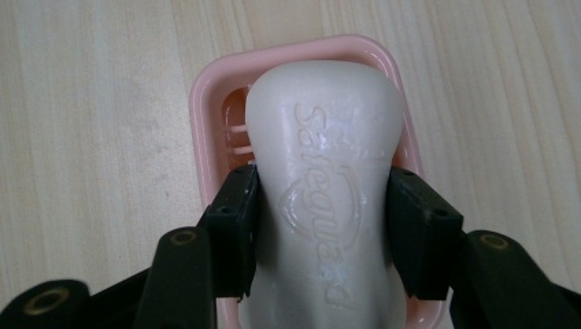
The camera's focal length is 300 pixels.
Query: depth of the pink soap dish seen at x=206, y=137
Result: 11.4 centimetres
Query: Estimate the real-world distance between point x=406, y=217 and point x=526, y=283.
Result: 2.5 centimetres
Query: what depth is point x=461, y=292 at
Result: 6.1 centimetres
